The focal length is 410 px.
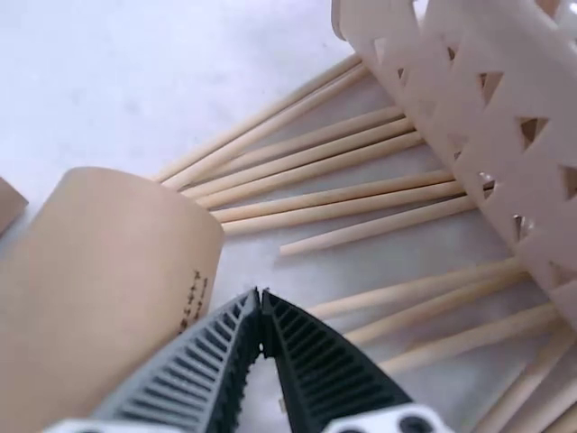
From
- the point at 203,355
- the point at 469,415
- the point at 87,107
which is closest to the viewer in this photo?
the point at 203,355

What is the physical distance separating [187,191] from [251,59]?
77mm

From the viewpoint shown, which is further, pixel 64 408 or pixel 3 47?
pixel 3 47

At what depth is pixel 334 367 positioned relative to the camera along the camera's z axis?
0.090 metres

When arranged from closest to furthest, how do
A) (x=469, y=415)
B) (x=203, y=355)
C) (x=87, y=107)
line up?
(x=203, y=355), (x=469, y=415), (x=87, y=107)

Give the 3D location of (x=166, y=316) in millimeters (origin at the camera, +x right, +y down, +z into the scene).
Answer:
(-35, 28, 117)

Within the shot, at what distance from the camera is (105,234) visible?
0.117 metres

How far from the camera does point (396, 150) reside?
17.8 cm

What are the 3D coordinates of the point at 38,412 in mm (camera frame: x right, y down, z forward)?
(-59, 46, 95)

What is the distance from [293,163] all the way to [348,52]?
0.215 ft

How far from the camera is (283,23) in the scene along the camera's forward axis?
212mm

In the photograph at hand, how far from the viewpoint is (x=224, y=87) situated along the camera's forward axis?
0.659 ft

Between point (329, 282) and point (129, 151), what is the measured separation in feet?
0.369

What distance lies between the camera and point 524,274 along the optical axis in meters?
0.154

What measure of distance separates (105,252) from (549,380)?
15.2cm

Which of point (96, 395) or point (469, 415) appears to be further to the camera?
point (469, 415)

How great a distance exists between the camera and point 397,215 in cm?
16.6

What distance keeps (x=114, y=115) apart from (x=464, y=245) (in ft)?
0.565

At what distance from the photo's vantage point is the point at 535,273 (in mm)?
148

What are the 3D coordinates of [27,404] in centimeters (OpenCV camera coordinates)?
(-6.1, 4.4, 9.5)

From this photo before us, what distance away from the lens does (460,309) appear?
6.05 inches

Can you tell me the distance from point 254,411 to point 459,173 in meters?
0.120

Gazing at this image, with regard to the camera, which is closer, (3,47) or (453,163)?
(453,163)
